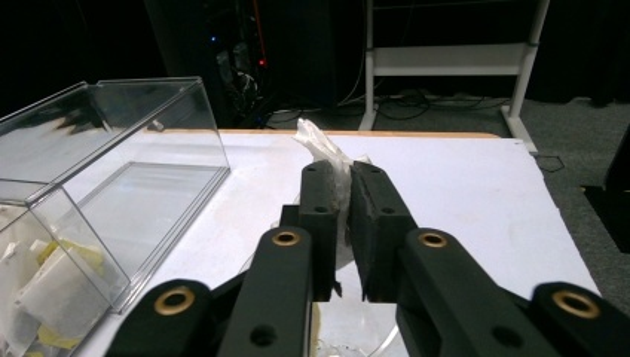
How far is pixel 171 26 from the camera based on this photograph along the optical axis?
1.320 meters

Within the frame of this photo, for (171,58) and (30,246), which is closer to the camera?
(30,246)

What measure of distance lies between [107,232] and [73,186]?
44 millimetres

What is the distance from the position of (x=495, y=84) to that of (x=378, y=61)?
0.694m

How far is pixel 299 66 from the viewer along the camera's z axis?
1.733 meters

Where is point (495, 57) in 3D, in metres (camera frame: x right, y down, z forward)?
(0.847, -0.566, 1.502)

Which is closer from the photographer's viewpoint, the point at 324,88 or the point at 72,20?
the point at 72,20

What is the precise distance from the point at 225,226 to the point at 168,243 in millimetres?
52

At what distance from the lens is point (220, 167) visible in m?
0.362

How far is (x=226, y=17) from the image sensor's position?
66.88 inches

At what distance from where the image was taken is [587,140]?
1.444m

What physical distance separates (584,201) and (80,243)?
1.466 m

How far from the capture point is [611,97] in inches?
65.69

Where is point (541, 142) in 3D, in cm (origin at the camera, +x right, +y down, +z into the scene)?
(104.5, -16.6, 147.6)

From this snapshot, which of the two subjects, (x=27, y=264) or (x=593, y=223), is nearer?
(x=27, y=264)

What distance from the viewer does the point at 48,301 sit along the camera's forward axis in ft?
0.636

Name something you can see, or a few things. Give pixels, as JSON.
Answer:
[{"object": "small clear plastic packet", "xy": [321, 152]}]

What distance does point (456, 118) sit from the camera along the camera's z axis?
5.642 feet
